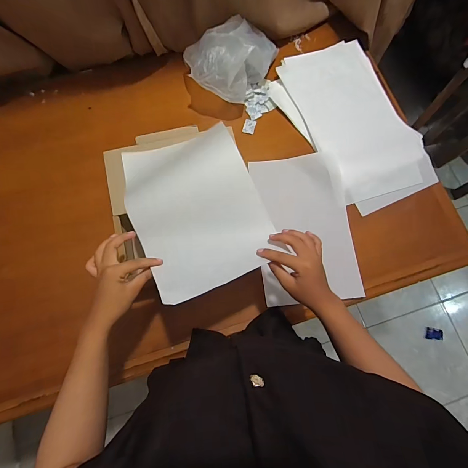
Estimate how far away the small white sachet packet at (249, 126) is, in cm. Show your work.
Endpoints: (250, 119), (245, 133)
Physical size ≈ 3.9 cm
Size in pixels = √((250 - 245)² + (133 - 119)²) = 15 px
Focal length ≈ 280 px
Distance from the camera = focal length × physical size / size in pixels = 280 × 3.9 / 15 = 72.8 cm
